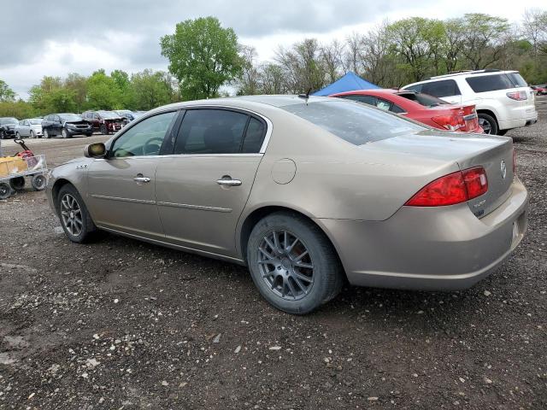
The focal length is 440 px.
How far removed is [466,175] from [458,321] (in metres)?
0.99

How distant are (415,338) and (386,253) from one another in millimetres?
598

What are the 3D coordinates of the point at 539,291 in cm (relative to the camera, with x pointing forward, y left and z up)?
(316, -189, -62)

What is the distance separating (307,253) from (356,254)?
36cm

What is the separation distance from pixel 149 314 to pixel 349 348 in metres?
1.48

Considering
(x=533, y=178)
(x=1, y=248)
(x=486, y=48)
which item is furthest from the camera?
(x=486, y=48)

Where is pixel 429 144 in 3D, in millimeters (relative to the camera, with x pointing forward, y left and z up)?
(2846, -998, 385)

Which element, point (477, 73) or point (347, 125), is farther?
point (477, 73)

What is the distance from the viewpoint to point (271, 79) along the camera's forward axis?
148 feet

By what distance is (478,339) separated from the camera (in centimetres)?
266

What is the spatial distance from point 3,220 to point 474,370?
650 cm

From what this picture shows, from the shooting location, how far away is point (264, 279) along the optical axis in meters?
3.17

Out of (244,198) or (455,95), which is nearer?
(244,198)

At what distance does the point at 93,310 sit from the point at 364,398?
214cm

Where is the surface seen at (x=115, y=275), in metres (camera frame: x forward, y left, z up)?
(4.01, 1.42, -0.64)

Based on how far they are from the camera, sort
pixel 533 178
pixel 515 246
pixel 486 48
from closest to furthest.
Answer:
pixel 515 246, pixel 533 178, pixel 486 48

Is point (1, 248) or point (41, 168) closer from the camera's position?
point (1, 248)

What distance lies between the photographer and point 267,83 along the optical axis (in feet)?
149

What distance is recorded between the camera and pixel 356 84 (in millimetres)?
17547

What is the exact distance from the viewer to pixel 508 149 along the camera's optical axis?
117 inches

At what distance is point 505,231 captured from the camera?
267 centimetres

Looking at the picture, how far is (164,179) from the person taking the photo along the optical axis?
365cm

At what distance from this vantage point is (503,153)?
290 centimetres
